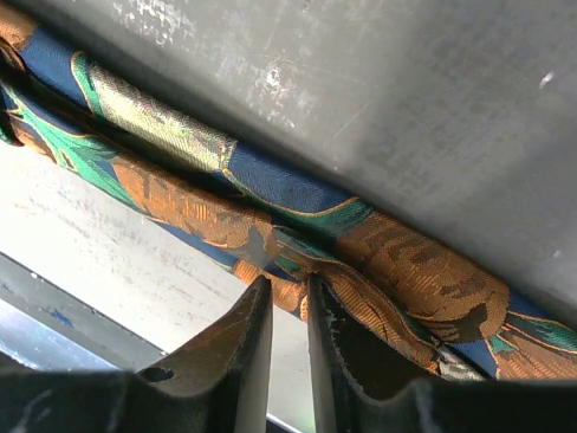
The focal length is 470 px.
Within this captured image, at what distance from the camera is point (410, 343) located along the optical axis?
0.128 m

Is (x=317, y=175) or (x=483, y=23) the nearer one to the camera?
(x=483, y=23)

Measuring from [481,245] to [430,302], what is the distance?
0.022 m

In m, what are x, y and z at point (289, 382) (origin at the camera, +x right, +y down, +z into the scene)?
(0.000, 0.089, 0.248)

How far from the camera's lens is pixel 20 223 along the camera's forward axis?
9.55 inches

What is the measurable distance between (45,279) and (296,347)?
0.197 meters

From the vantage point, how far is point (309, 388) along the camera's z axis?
24.4cm

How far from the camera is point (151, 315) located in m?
0.262

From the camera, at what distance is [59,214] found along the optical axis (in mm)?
209

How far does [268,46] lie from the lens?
3.64 inches

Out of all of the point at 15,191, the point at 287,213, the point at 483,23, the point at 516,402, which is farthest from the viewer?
the point at 15,191

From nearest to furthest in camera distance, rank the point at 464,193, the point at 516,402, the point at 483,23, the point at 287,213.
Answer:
the point at 516,402 < the point at 483,23 < the point at 464,193 < the point at 287,213

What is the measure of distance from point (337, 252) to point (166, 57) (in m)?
0.064

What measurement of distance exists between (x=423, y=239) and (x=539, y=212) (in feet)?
0.088

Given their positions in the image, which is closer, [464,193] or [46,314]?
[464,193]

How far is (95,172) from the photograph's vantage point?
142 millimetres

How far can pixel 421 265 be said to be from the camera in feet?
0.376

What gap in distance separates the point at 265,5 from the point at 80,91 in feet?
0.202

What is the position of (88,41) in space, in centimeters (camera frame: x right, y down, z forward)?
(-4.9, -4.3, 11.5)

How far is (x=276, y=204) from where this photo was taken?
0.398ft

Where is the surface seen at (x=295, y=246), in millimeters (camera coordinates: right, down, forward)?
(2, 8, 128)

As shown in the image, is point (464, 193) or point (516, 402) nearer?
point (516, 402)

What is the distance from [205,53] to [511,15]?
6.1cm
